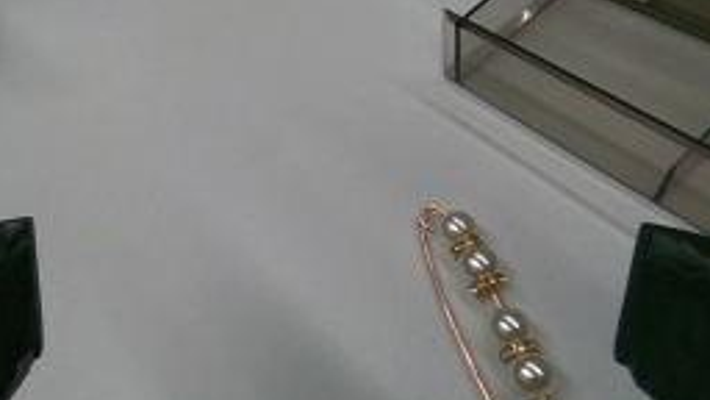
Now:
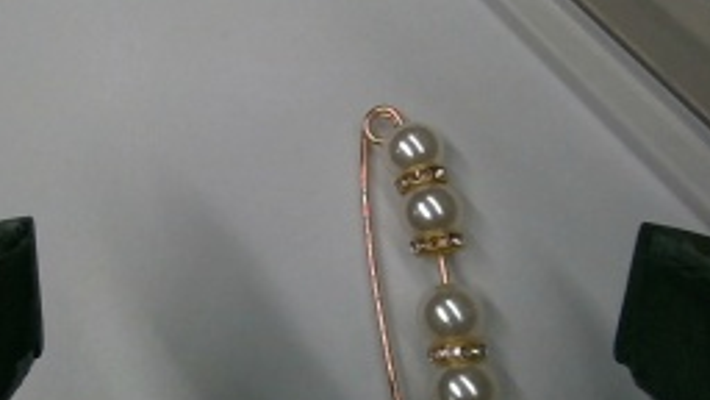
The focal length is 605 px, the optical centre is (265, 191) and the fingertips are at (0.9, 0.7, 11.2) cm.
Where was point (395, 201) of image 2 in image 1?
[452, 266]
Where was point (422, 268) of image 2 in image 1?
[482, 306]
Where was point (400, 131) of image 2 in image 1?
[446, 217]
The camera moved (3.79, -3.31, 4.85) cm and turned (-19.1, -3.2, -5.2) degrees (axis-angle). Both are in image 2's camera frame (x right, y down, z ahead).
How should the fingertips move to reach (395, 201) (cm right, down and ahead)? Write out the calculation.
Same point in image 1: (452, 266)
Lens distortion: small
With the camera's turn undone = (452, 266) rotated by (19.1, 3.2, 5.2) degrees = (494, 81)
Shift in y = 81 - 201 = -120 px
Pixels from centre = 81 - 191 = -110 px
Depth = (focal length * move down - pixels from centre * move ahead) / shift = (605 * (-3.31) - (-110) * 4.85) / (-120) = (-2002.55 - (-533.5)) / (-120) = -1469.05 / (-120) = 12.2 cm
Right of the camera = (x - centre x) * depth / focal length = (395 - 265) * 12.2 / 605 = 2.6 cm
Down from the camera = (y - centre y) * depth / focal length = (201 - 191) * 12.2 / 605 = 0.2 cm
From the fingertips = (right, down, depth) - fingertips = (2.6, 0.2, 12.2) - (0.9, 0.7, 11.2) = (1.7, -0.5, 1.0) cm
Would the fingertips close on that exact spot? maybe
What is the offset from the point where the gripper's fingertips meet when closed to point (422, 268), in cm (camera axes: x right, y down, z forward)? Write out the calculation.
Same point in image 1: (482, 306)
Lens distortion: small
With the camera's turn undone = (482, 306) rotated by (19.1, 3.2, 5.2) degrees = (516, 124)
Shift in y = 124 - 268 = -144 px
Pixels from centre = 124 - 191 = -67 px
Depth = (focal length * move down - pixels from centre * move ahead) / shift = (605 * (-3.31) - (-67) * 4.85) / (-144) = (-2002.55 - (-324.95)) / (-144) = -1677.6 / (-144) = 11.6 cm
Right of the camera = (x - centre x) * depth / focal length = (422 - 265) * 11.6 / 605 = 3.0 cm
Down from the camera = (y - centre y) * depth / focal length = (268 - 191) * 11.6 / 605 = 1.5 cm
From the fingertips = (right, down, depth) - fingertips = (3.0, 1.5, 11.6) - (0.9, 0.7, 11.2) = (2.1, 0.8, 0.4) cm
Would the fingertips close on that exact spot? maybe
